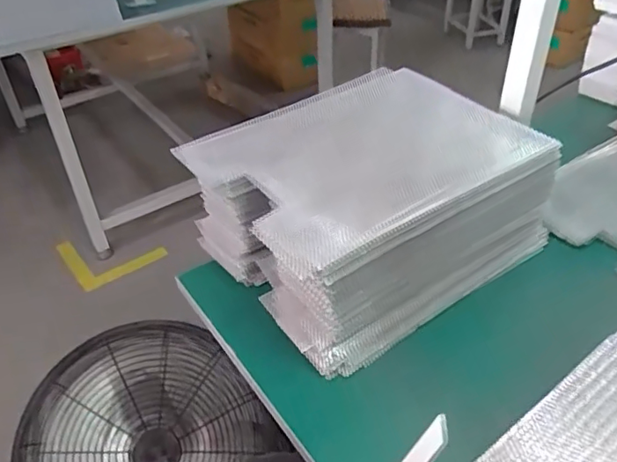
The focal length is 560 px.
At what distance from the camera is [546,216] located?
0.687 metres

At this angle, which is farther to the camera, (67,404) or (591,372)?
(67,404)

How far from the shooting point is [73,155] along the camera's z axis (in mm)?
2127

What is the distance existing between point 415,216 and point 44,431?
30.71 inches

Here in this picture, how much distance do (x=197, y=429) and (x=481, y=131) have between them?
0.730 meters

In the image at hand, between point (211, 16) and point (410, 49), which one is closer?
point (410, 49)

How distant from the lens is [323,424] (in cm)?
66.9

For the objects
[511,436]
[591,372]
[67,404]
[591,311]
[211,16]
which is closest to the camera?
[511,436]

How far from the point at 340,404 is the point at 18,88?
2.116m

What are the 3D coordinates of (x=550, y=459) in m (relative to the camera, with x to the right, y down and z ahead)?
(0.203, 0.192, 0.467)

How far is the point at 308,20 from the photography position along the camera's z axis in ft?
7.605

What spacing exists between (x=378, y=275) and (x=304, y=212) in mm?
91

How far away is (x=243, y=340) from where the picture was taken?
2.204ft

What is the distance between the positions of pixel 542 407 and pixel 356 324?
0.183m

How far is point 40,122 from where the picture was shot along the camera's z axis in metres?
2.284

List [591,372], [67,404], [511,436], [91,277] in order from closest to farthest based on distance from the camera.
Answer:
[511,436]
[591,372]
[67,404]
[91,277]

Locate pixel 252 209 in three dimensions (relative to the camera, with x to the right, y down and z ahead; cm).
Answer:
(-6.0, -2.4, 59.8)

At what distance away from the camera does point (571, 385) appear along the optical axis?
52.2cm

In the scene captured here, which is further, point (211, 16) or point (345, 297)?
point (211, 16)

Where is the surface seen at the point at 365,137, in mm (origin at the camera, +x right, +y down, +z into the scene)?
(65, -106, 633)

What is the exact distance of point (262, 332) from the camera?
0.662m

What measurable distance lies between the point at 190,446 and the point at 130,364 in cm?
18.3

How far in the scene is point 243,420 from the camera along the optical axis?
1.028 meters
